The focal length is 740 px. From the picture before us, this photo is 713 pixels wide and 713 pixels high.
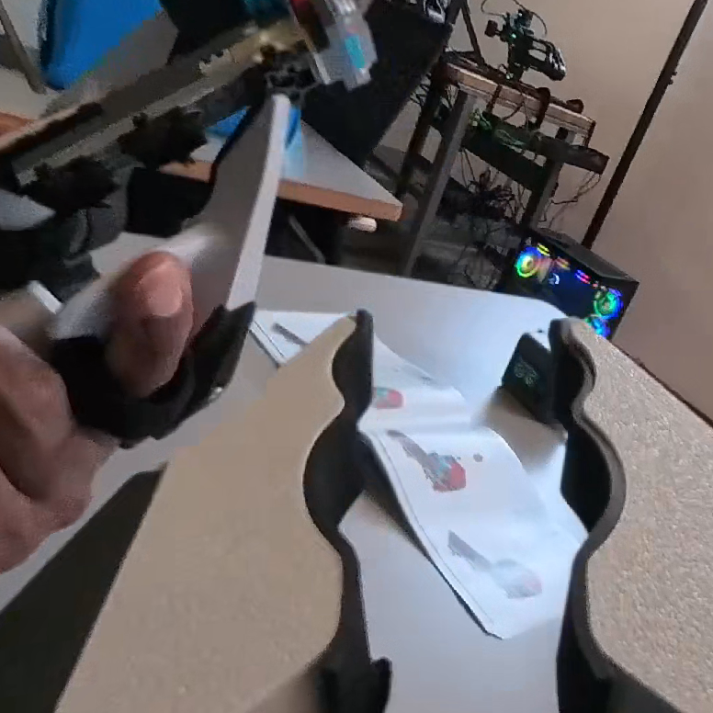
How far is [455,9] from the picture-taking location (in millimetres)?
2899

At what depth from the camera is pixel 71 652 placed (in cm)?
7.5

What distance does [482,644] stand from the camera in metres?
0.397

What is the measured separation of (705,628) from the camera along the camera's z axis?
0.069 m

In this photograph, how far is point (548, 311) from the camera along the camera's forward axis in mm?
976

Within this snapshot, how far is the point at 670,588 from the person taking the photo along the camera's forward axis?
0.074 metres

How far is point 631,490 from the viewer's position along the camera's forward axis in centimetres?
8.8

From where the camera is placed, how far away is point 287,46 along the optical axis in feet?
0.581

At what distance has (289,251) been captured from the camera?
1502mm
